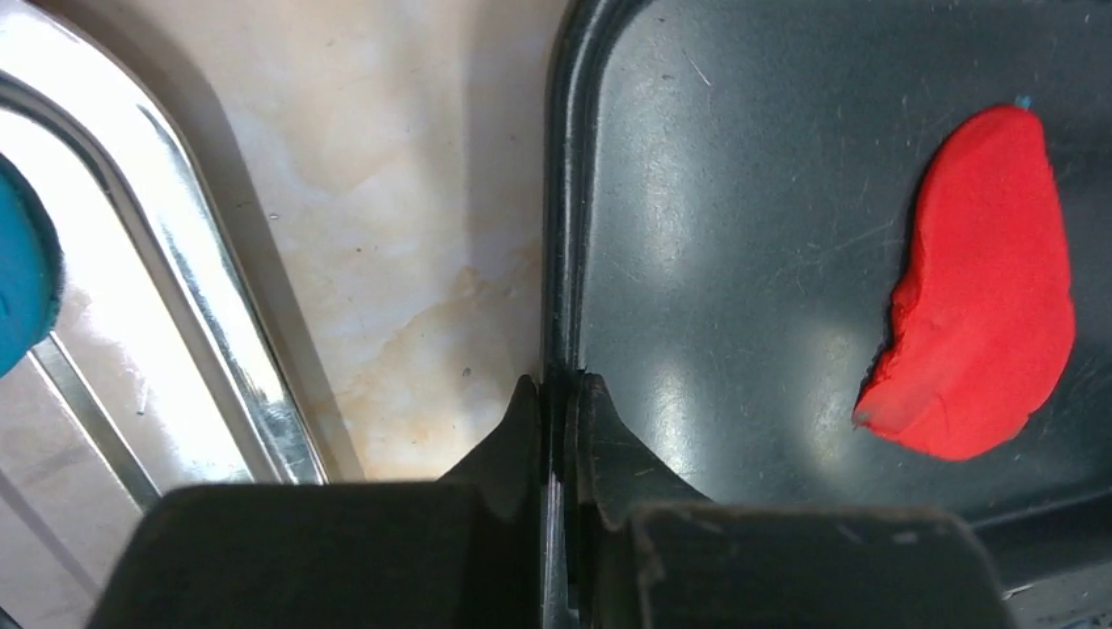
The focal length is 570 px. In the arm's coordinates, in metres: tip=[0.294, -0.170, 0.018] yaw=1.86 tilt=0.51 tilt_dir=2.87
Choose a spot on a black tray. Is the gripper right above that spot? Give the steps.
Black tray: at (754, 117)
Going straight down, the gripper lands at: (560, 379)
Offset right in the picture ≈ 0.048 m
Offset up in the picture ≈ 0.067 m
Picture right, in the arm's axes = (cos(yaw), sin(yaw)) = (cos(1.86), sin(1.86)) = (-0.285, 0.958)
Picture up, in the arm's axes = (-sin(yaw), cos(yaw)) = (-0.958, -0.285)
Move = offset right * picture right + offset up * picture up = 0.048 * (-0.285, 0.958) + 0.067 * (-0.958, -0.285) = (-0.078, 0.027) m
Goal = tip + move = (0.294, -0.170) + (-0.078, 0.027) = (0.216, -0.143) m
Length of the move = sqrt((-0.078)^2 + 0.027^2) = 0.083 m
Lined up (within 0.02 m)? 0.083 >= 0.02, so no
